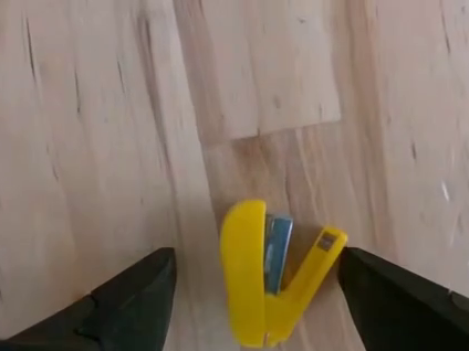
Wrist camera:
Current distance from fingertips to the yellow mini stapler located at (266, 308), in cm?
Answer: 1.8 cm
